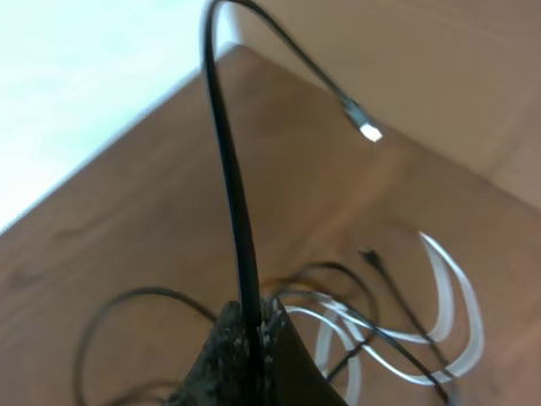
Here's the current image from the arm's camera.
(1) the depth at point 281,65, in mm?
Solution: 568mm.
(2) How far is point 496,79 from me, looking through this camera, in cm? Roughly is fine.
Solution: 35cm.
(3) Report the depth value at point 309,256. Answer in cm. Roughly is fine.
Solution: 42cm.
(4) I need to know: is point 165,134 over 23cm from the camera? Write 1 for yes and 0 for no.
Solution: 1
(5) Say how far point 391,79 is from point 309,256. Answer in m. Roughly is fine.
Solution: 0.22m.
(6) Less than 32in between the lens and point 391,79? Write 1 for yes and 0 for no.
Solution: 1
